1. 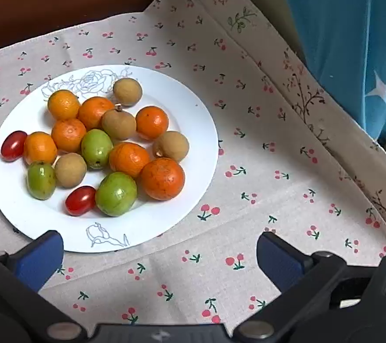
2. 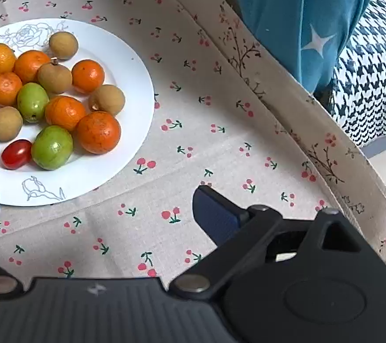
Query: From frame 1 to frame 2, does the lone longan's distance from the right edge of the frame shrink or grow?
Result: grow
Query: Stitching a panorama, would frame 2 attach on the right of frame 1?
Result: yes
